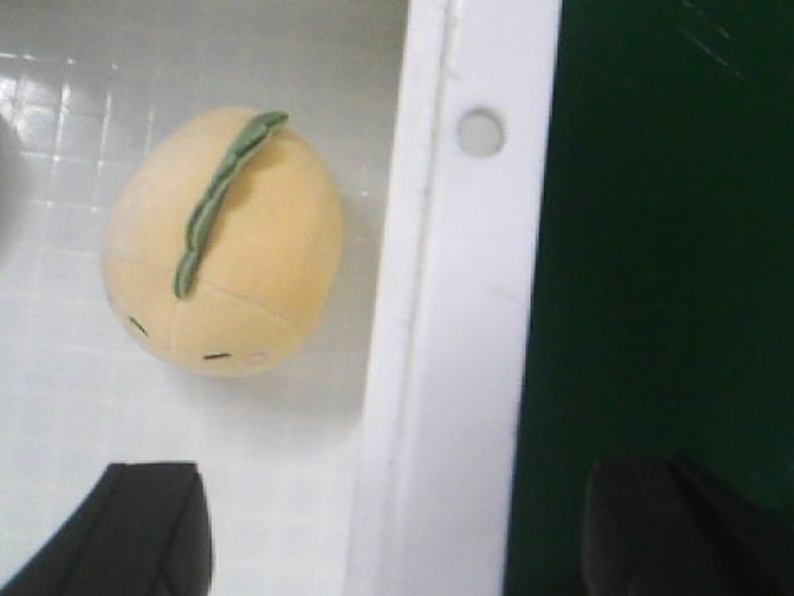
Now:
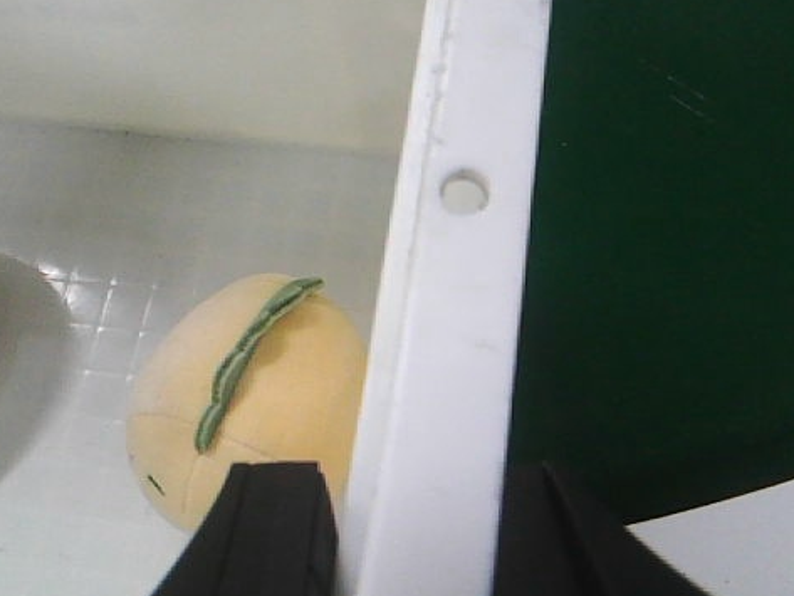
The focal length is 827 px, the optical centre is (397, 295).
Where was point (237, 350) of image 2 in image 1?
[207, 197]
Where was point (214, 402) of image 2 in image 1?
[189, 250]
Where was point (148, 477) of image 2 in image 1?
[130, 319]
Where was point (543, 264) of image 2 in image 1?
hidden
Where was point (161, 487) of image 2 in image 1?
[145, 329]
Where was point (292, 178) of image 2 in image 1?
out of view
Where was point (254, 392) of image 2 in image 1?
[231, 234]
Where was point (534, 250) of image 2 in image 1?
hidden
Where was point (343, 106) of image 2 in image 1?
out of view
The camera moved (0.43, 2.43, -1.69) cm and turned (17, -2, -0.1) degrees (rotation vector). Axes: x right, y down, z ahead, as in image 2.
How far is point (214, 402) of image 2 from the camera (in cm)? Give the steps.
Same point in image 1: (189, 250)
Lens distortion: small
With the camera's turn undone = (189, 250) rotated by (-17, 2, 0.1) degrees = (214, 498)
Parallax in y = 498 − 402 = 96 px
Pixels from centre = 498 − 295 = 203 px
Depth = (focal length × move down − pixels from centre × move ahead) / parallax = (827 × 2.43 − 203 × (-1.69)) / 96 = (2009.61 − (-343.07)) / 96 = 2352.68 / 96 = 24.5 cm
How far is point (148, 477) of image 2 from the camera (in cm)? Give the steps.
Same point in image 1: (130, 319)
Lens distortion: small
With the camera's turn undone = (130, 319) rotated by (-17, 2, 0.1) degrees = (148, 572)
Parallax in y = 572 − 477 = 95 px
Pixels from centre = 572 − 295 = 277 px
Depth = (focal length × move down − pixels from centre × move ahead) / parallax = (827 × 2.43 − 277 × (-1.69)) / 95 = (2009.61 − (-468.13)) / 95 = 2477.74 / 95 = 26.1 cm
